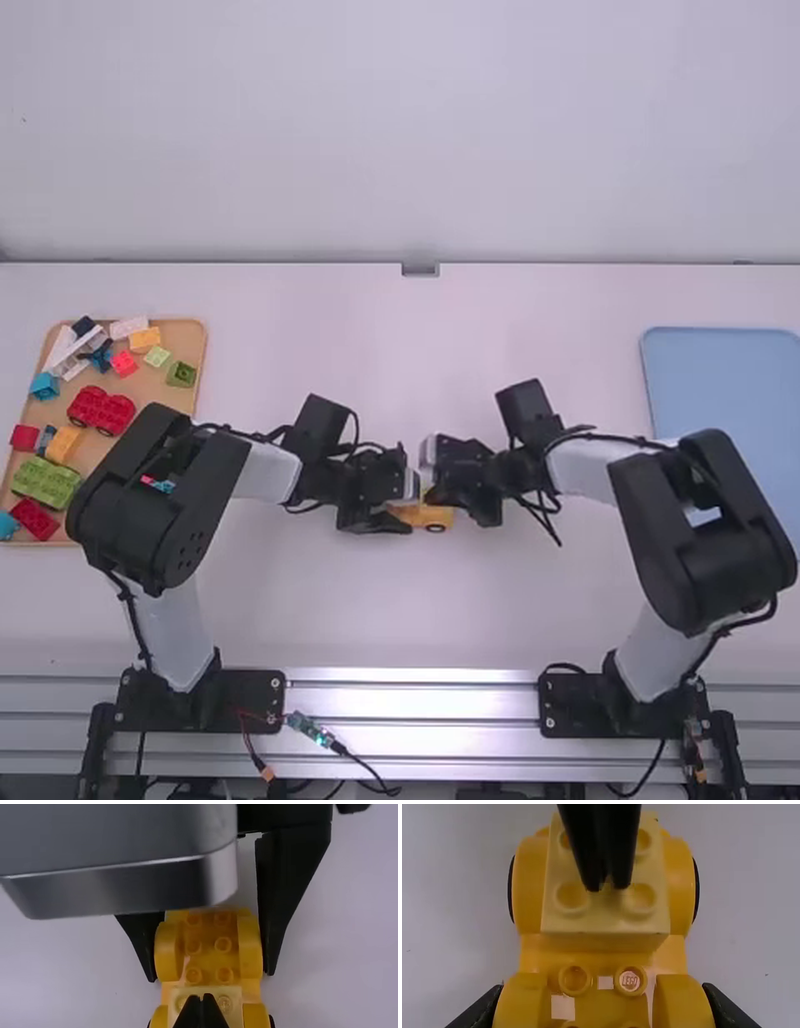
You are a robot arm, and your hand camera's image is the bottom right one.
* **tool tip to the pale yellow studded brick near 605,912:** 4 centimetres
